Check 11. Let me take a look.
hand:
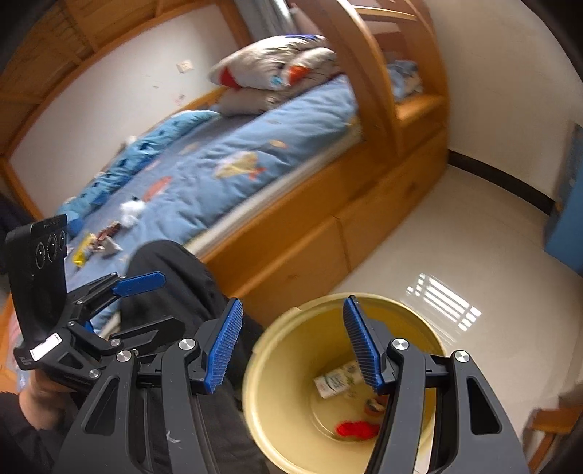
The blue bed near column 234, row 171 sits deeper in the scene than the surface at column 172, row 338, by thirty-two centimetres.
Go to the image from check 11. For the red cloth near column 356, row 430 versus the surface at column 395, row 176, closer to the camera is the red cloth near column 356, row 430.
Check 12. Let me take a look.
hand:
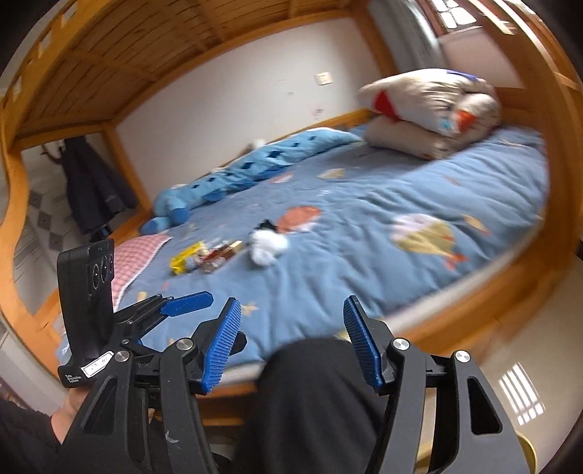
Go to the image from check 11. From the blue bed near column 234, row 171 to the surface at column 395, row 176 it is forty-four centimetres.
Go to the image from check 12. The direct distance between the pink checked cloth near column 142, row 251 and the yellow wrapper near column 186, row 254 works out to forty-four centimetres.
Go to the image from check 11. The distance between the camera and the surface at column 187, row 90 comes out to one hundred twenty centimetres.
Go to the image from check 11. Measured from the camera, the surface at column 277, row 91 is sixty-seven centimetres away.
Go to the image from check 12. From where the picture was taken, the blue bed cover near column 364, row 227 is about forty-four centimetres away.
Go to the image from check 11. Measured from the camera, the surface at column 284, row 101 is seventy-one centimetres away.
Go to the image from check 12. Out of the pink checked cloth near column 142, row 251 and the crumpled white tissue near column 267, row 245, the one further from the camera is the pink checked cloth.
